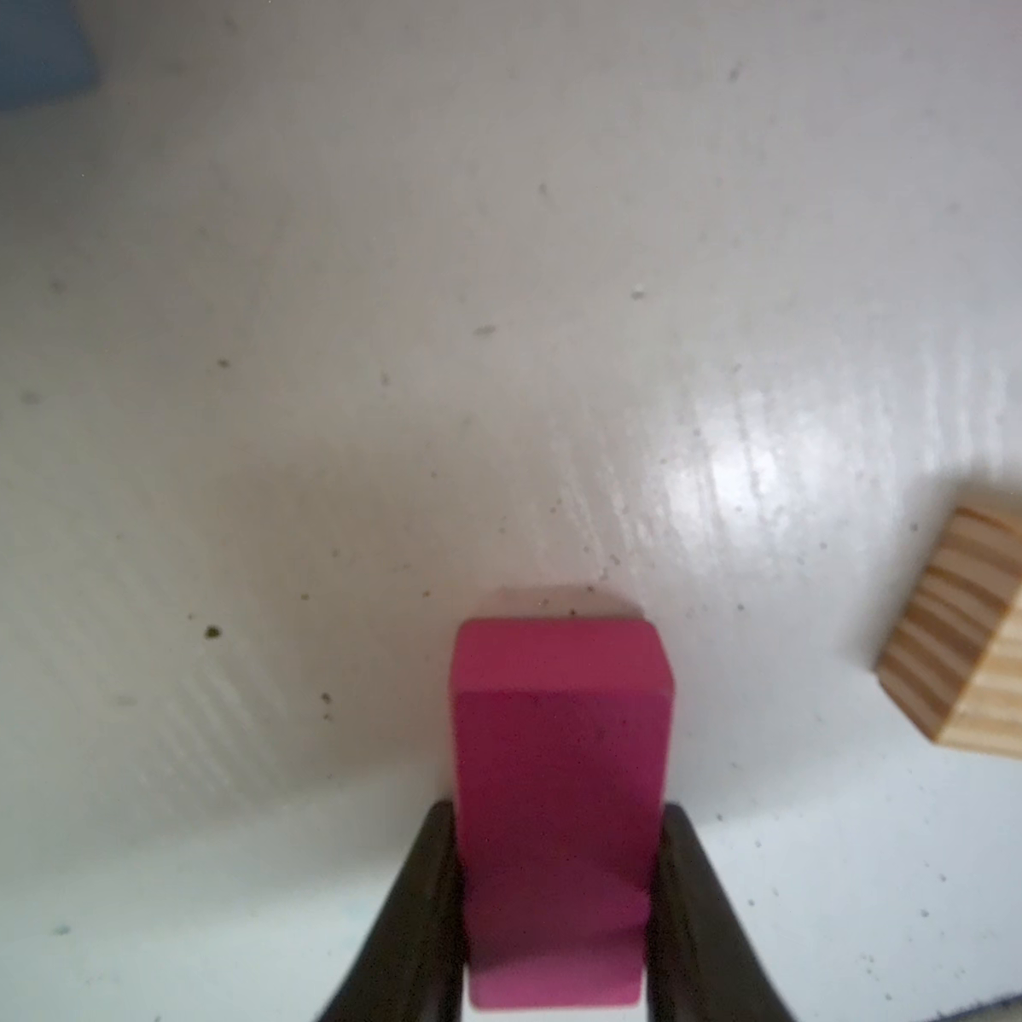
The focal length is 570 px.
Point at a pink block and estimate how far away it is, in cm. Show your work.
Pixel: (563, 688)
Endpoints: (456, 814), (660, 814)
Apparent size = 660 − 456 = 204 px
Physical size ≈ 2.7 cm
Depth = focal length × physical size / apparent size = 570 × 2.7 / 204 = 7.5 cm
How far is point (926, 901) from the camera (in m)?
0.11
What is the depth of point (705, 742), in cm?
9.2
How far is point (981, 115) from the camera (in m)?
0.06
